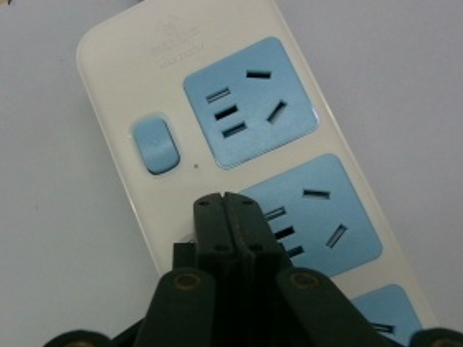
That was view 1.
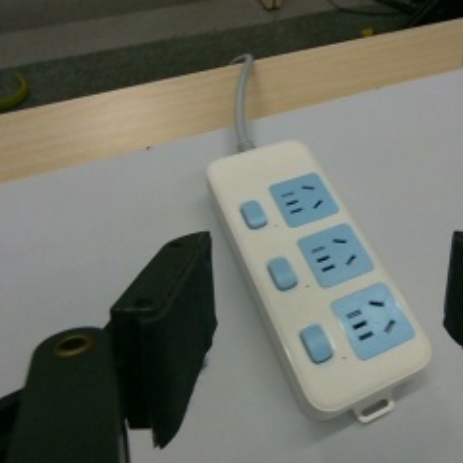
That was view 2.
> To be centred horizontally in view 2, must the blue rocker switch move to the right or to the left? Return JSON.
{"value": "left"}
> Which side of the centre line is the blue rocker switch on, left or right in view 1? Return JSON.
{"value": "left"}
